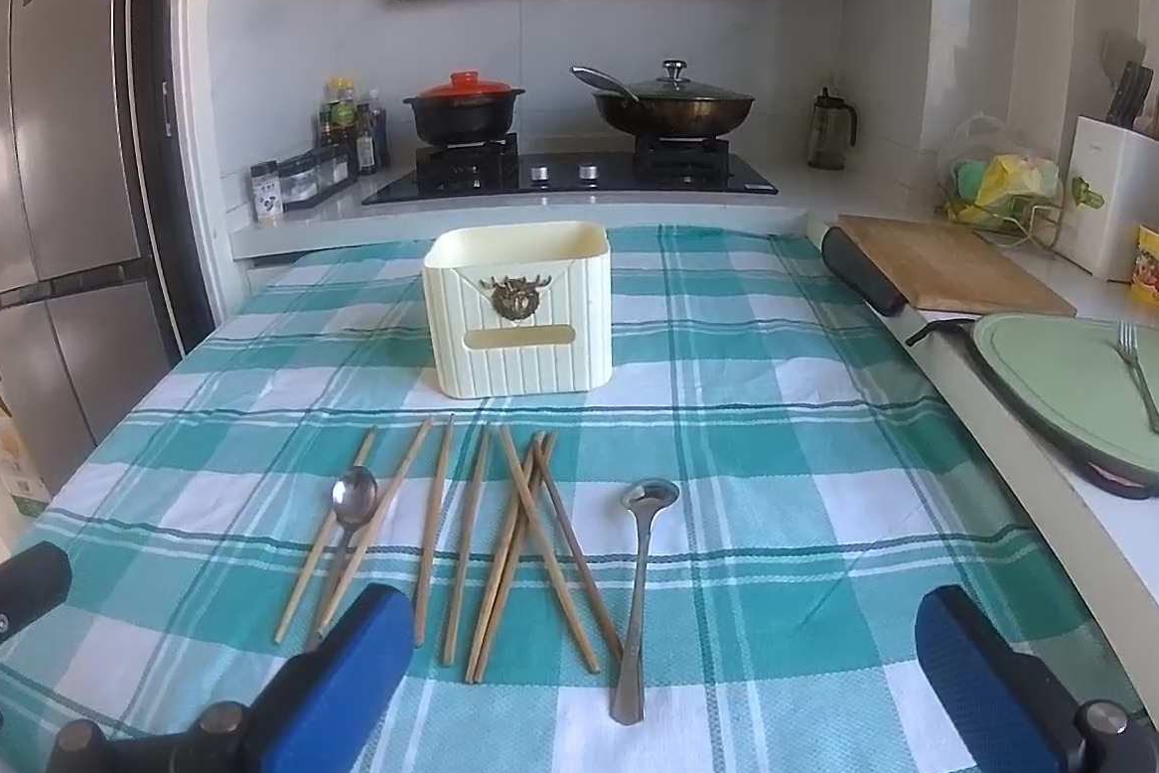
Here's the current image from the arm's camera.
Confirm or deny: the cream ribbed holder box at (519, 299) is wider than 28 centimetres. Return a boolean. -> False
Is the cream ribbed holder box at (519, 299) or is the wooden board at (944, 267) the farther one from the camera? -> The wooden board is deeper.
